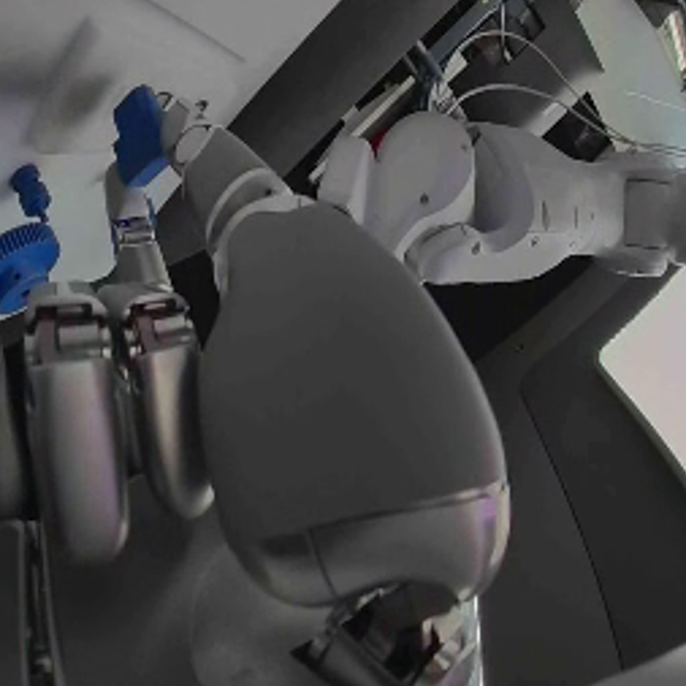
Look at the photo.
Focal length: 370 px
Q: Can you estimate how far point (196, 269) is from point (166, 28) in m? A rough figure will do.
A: Roughly 0.97 m
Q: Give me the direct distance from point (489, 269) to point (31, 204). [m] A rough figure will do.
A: Roughly 0.32 m
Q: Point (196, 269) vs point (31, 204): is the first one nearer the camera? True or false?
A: False
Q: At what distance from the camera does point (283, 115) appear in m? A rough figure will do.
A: Roughly 0.35 m
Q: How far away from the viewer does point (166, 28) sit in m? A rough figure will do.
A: Roughly 0.11 m
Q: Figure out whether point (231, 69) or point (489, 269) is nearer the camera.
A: Point (231, 69)
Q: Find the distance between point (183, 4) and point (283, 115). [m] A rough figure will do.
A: Roughly 0.26 m
